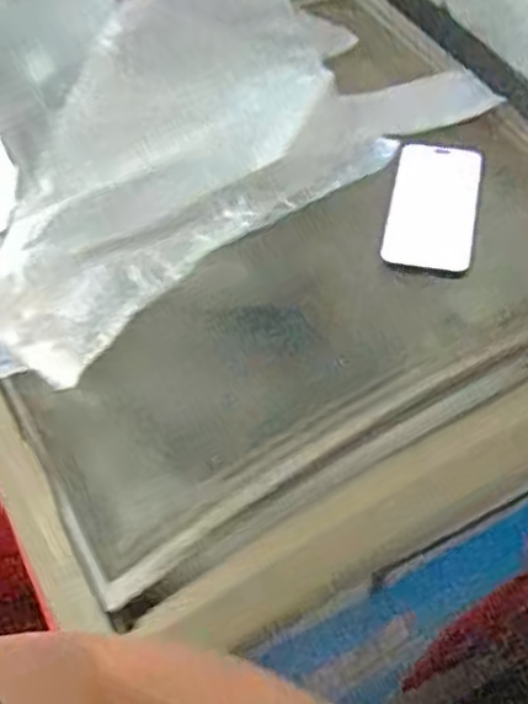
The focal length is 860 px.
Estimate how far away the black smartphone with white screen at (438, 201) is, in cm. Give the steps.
Endpoints: (442, 146), (423, 272)
Actual size: about 11.5 cm
Apparent size = sqrt((442 - 423)^2 + (272 - 146)^2) = 127 px
Distance = focal length * actual size / apparent size = 860 * 11.5 / 127 = 77.9 cm
